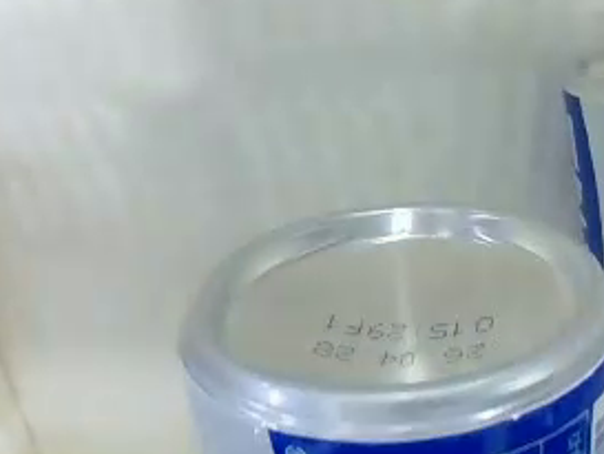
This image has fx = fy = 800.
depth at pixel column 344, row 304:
95 mm
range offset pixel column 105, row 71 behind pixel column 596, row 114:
57 mm
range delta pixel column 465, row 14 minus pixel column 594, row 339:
132 mm
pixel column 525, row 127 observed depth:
226 mm
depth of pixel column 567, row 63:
216 mm
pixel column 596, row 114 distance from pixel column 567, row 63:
40 mm
